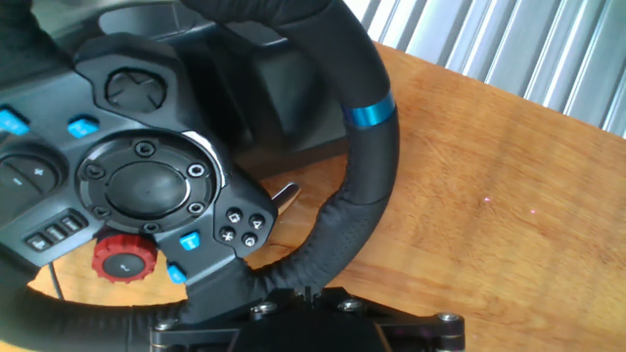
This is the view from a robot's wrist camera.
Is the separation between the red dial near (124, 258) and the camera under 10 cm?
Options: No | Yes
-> No
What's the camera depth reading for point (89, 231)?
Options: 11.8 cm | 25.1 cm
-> 25.1 cm
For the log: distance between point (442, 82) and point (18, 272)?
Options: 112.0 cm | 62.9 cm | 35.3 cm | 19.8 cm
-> 35.3 cm
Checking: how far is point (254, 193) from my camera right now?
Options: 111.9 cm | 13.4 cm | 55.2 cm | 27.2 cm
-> 27.2 cm
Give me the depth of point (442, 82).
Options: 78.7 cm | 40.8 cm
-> 40.8 cm
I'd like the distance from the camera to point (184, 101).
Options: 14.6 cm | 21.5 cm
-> 21.5 cm
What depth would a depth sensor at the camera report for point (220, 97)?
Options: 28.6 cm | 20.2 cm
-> 28.6 cm
